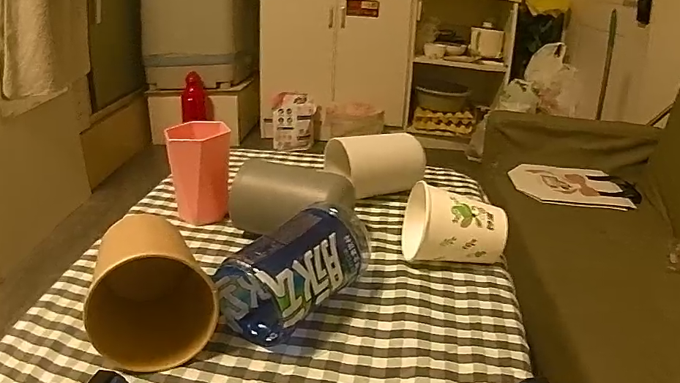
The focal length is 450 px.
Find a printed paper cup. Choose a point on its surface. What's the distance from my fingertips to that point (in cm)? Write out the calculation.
Where the fingertips would meet: pixel (325, 370), depth ≈ 12.9 cm
Printed paper cup: pixel (454, 225), depth ≈ 36.6 cm
Forward = object depth − fingertip depth = 36.6 − 12.9 = 23.7 cm
Right of the fingertips ≈ 11.0 cm
Down from the fingertips ≈ -5.4 cm
Total distance = √(forward² + right² + down²) = √(23.7² + 11.0² + (-5.4)²) = 26.7 cm
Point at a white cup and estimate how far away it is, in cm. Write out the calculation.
Location: (378, 165)
Edge pixels: (372, 134), (377, 196)
Apparent span = √((377 − 372)² + (196 − 134)²) = 62 px
Physical span ≈ 6.9 cm
Distance from the camera = focal length × physical span / apparent span = 450 × 6.9 / 62 = 50.1 cm
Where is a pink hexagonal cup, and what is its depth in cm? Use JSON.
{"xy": [198, 181], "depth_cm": 42.4}
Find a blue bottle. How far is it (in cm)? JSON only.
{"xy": [295, 274], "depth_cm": 29.0}
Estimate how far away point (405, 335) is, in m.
0.32
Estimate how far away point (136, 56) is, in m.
1.92
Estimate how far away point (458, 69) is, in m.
2.07
